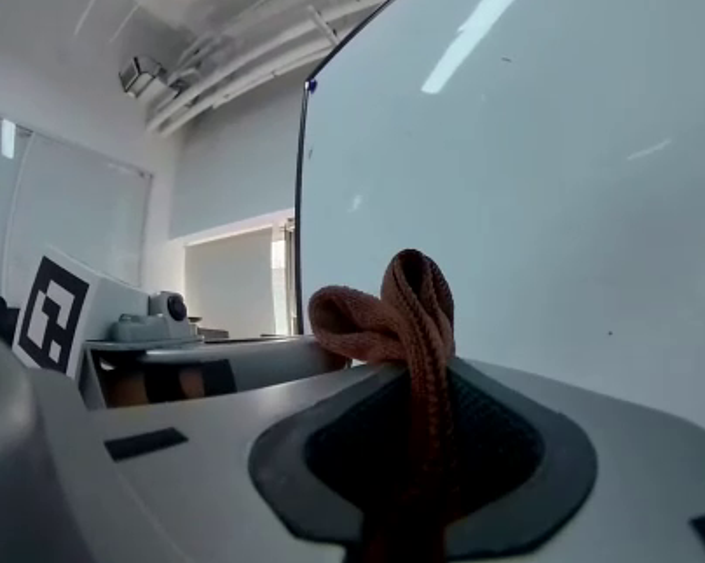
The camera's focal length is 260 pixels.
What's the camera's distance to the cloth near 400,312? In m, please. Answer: 0.110m.
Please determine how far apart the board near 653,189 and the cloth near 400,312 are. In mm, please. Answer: 184mm.
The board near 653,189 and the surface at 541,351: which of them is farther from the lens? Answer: The surface at 541,351.
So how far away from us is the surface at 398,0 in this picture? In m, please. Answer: 0.275m.
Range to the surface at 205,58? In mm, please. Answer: 1784mm.
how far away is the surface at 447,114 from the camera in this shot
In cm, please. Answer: 22.5cm.
